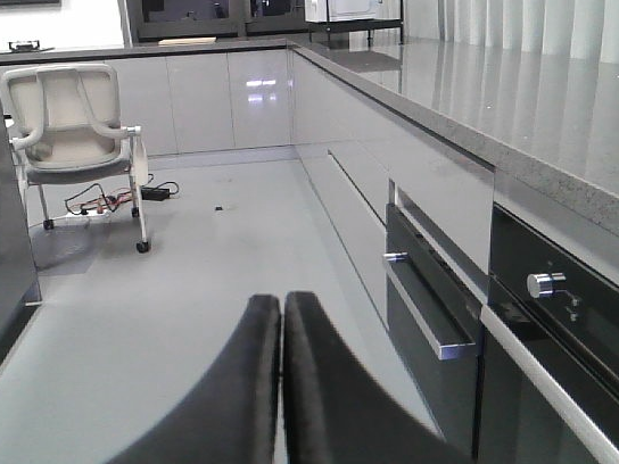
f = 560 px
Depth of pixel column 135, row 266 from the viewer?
~2.42m

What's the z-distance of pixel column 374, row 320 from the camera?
~1.93m

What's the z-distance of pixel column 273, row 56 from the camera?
~3.67m

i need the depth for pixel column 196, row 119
~3.78m

